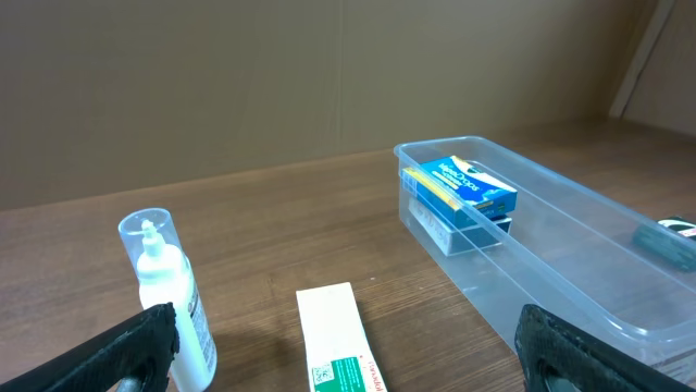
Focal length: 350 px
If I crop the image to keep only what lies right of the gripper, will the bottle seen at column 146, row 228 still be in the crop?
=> no
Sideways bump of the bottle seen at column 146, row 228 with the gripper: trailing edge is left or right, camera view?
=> right
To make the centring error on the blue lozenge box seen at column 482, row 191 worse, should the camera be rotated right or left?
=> left
